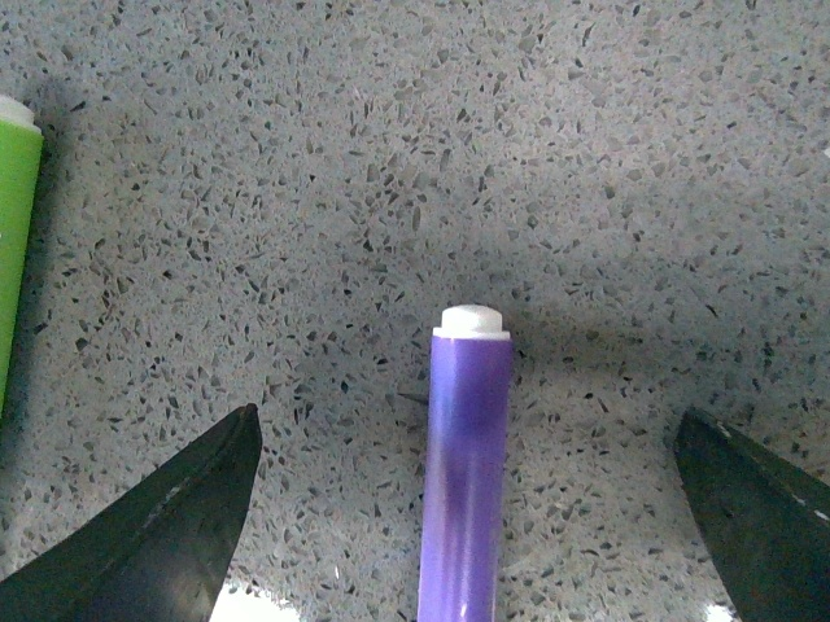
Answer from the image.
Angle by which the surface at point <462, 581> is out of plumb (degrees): 83
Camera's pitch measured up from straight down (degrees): 6
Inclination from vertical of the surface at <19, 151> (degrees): 17
